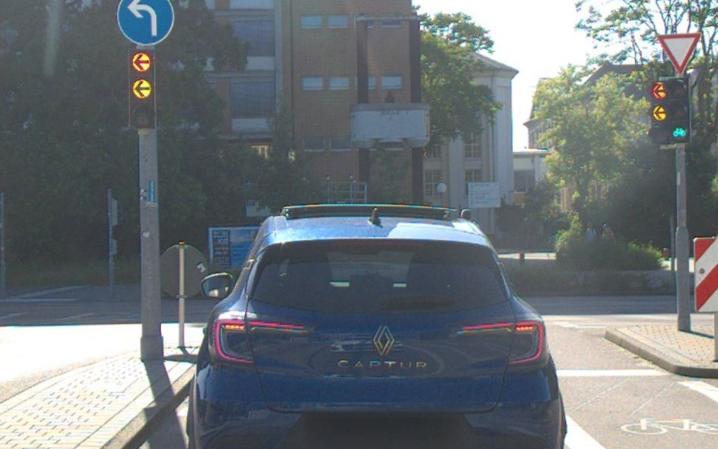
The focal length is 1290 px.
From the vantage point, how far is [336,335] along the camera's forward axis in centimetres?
567

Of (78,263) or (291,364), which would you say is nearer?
(291,364)

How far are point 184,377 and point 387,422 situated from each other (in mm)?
6688

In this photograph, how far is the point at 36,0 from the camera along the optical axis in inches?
1998

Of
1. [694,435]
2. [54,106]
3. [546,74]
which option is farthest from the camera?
[546,74]

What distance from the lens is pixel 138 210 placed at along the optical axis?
52771 millimetres

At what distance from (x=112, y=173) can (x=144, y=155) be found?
11.0 metres

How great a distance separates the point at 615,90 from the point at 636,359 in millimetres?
59486

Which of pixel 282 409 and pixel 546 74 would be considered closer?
pixel 282 409

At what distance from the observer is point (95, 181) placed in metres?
56.6

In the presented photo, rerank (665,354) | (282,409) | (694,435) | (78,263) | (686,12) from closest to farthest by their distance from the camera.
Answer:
(282,409)
(694,435)
(665,354)
(78,263)
(686,12)

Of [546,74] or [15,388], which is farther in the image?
[546,74]

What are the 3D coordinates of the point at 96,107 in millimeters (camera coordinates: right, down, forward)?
(-10748, -4566, 53038)

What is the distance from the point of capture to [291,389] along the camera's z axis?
5650 millimetres

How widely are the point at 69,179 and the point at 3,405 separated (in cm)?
4147

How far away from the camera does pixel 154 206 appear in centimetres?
5307

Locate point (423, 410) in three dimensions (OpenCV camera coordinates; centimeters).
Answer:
(28, 77, 564)

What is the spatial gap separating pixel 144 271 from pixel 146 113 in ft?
21.7

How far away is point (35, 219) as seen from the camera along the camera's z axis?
5166cm

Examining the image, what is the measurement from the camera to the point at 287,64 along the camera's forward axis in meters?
79.5

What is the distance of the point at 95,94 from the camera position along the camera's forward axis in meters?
53.3

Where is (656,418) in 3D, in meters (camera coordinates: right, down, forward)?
(2.38, 1.48, 10.31)

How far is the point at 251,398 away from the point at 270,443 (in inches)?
8.1
